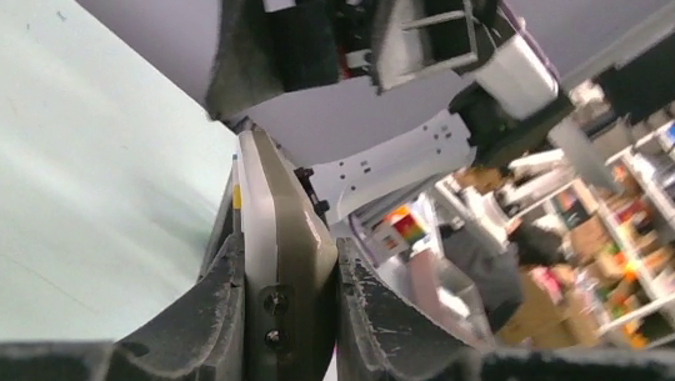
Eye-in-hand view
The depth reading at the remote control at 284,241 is 0.11 metres.
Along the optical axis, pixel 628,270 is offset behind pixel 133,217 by 3.50 metres.
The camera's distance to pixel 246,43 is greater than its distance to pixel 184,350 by 0.22 metres.
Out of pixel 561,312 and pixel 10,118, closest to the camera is pixel 10,118.
